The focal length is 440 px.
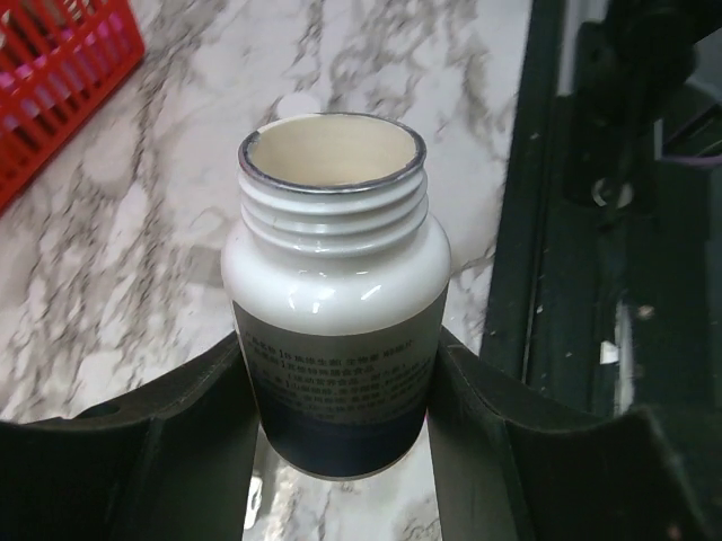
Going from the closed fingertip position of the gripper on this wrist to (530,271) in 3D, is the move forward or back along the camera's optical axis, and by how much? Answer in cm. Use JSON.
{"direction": "forward", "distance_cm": 18.7}

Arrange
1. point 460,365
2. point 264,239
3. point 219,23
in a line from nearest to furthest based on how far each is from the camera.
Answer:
point 264,239 < point 460,365 < point 219,23

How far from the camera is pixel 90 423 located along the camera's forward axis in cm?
6.6

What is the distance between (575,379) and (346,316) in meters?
0.280

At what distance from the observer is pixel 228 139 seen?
0.381 m

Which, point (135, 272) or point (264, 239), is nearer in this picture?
point (264, 239)

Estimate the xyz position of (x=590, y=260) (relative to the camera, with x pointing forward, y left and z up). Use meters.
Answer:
(0.336, -0.173, 0.011)

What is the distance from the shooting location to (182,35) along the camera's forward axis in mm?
427

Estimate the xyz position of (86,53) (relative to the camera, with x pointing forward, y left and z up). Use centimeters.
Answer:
(35.0, 22.3, 17.8)

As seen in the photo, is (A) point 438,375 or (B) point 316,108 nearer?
(A) point 438,375

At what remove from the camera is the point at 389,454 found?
0.371 feet

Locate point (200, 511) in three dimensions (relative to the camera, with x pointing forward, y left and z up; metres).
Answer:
(0.086, 0.032, -0.046)

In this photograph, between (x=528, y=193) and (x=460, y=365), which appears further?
(x=528, y=193)

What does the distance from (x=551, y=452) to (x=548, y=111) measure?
40.7 cm

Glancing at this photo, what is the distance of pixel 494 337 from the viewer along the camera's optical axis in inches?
12.52

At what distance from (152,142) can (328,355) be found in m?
0.371

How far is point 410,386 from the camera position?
0.099 metres

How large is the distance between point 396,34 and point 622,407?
1.230 feet

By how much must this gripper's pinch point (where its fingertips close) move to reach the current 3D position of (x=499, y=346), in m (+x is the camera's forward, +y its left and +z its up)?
(0.167, -0.103, -0.032)

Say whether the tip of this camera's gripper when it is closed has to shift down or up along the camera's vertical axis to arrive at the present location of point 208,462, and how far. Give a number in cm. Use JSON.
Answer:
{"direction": "down", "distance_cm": 2.0}

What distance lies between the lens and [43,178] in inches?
14.54

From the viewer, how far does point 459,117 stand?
0.386 metres

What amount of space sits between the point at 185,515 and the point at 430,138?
1.157 ft

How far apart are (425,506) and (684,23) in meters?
0.337

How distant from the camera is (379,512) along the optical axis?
27.7 centimetres

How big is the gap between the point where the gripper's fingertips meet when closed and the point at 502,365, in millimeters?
199

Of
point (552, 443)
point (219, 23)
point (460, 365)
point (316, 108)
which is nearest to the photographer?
point (552, 443)
